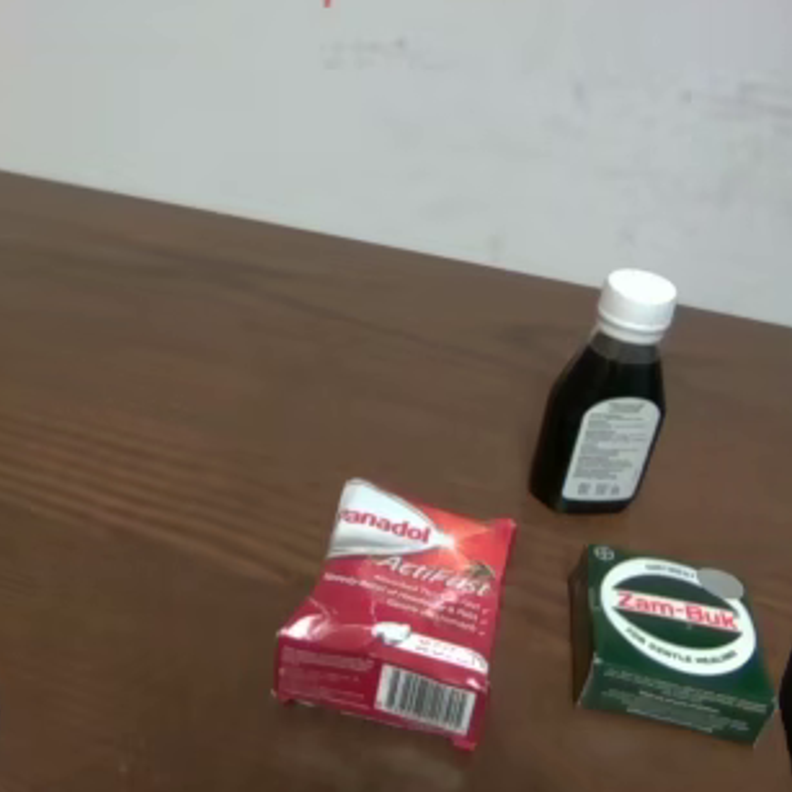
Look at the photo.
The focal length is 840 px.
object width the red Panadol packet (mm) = 61
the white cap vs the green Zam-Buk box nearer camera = green Zam-Buk box
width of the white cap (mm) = 28
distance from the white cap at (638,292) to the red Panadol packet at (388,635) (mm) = 168
